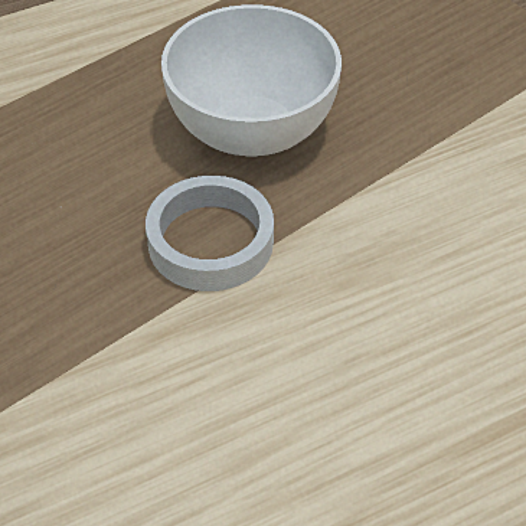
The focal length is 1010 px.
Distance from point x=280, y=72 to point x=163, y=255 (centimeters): 23 centimetres
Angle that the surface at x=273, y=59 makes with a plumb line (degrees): 33°
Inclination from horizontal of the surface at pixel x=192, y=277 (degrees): 90°
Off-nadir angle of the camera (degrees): 40°
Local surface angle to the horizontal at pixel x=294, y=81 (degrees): 49°
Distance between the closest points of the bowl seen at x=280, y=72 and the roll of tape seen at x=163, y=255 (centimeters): 2 centimetres
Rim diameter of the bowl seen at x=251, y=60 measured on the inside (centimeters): 13 centimetres
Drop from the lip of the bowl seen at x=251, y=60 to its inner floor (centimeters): 7 centimetres
